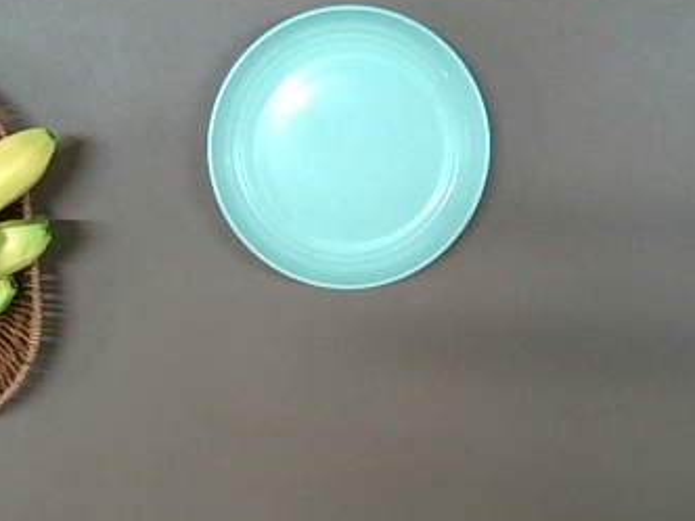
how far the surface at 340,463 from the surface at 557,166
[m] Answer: 0.283 m
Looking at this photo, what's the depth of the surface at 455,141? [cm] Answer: 59.3 cm
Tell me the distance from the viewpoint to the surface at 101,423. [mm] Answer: 636 mm
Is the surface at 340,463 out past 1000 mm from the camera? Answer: nope
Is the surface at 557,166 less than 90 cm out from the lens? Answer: yep
